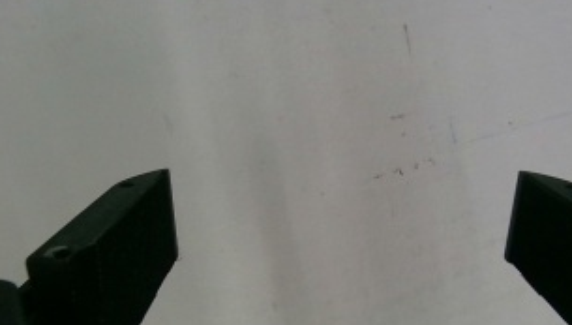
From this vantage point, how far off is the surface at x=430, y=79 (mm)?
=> 207 mm.
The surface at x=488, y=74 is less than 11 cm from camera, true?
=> No.
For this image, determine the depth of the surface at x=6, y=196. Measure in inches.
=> 7.6 in.
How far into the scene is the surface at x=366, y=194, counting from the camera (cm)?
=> 20.7 cm.
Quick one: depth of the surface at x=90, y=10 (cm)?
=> 19.1 cm.
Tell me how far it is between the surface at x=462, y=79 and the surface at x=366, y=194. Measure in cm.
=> 7.8 cm.
